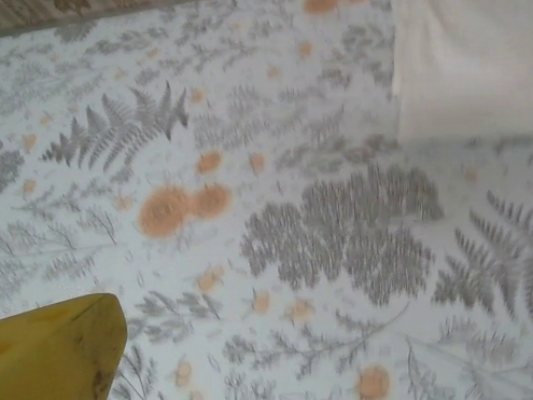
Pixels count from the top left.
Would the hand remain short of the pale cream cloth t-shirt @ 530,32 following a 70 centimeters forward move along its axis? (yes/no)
No.
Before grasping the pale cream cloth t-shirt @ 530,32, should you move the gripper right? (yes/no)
Yes.
